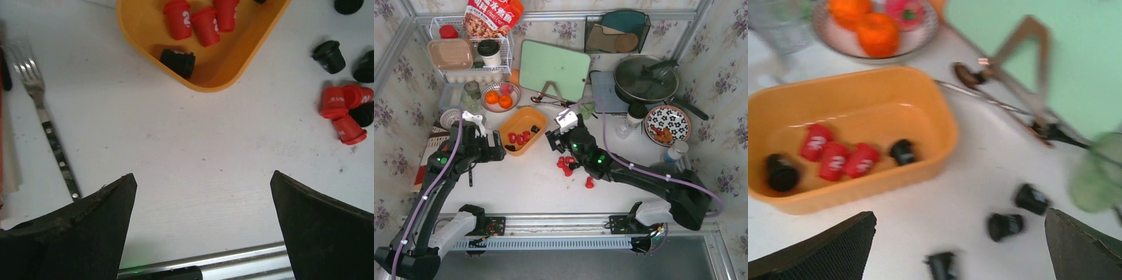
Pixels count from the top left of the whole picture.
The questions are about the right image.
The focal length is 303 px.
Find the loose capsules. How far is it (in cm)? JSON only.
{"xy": [942, 271], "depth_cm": 32.2}
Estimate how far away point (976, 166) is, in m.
0.424
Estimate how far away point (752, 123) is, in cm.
36.4
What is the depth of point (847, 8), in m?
0.476
